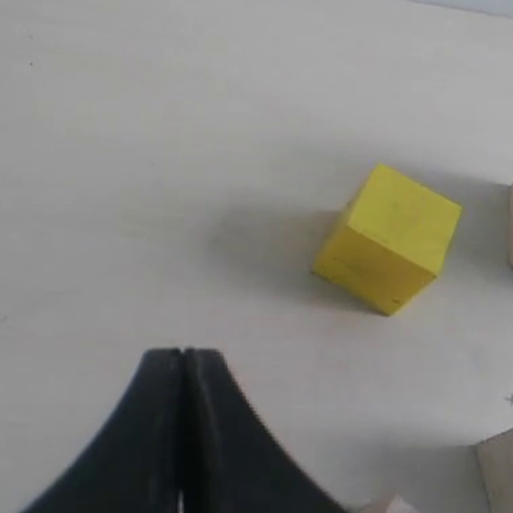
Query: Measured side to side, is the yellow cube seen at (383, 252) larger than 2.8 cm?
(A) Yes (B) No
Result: (A)
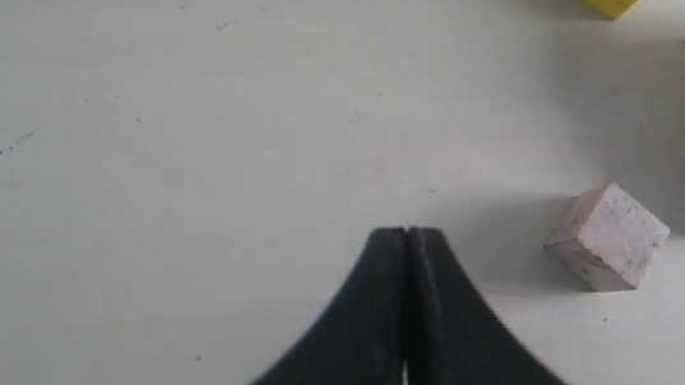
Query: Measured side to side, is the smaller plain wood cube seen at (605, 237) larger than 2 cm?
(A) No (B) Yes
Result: (B)
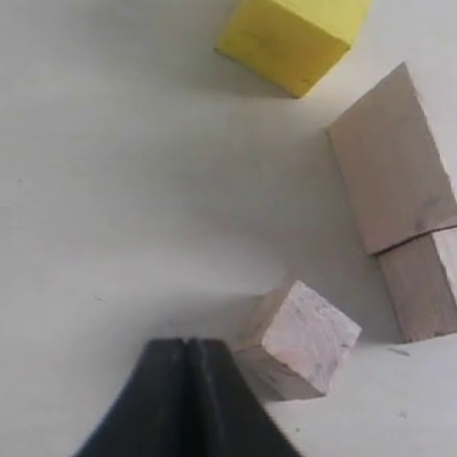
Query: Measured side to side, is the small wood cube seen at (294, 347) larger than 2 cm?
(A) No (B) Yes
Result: (B)
